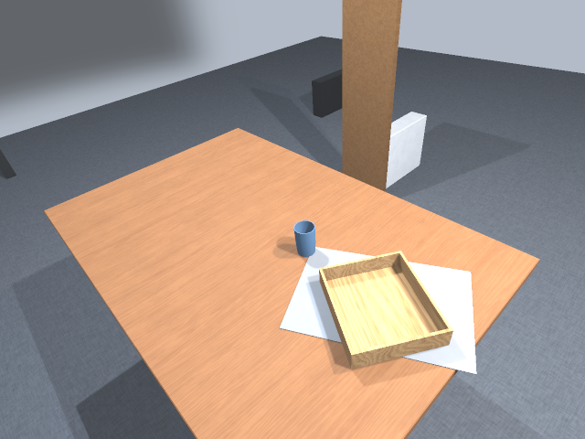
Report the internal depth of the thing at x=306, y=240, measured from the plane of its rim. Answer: 73 mm
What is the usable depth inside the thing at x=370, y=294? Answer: 40 mm
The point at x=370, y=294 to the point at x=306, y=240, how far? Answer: 193 mm
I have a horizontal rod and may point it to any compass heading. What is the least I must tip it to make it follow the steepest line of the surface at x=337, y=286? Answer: 0 deg
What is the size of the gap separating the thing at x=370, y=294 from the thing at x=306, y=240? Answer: 86 mm
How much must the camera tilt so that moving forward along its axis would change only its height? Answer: 52 deg
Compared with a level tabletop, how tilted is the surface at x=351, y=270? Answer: 89 deg
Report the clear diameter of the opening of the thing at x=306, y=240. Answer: 48 mm
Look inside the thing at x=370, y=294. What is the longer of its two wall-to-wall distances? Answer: 207 mm
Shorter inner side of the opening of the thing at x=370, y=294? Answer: 180 mm
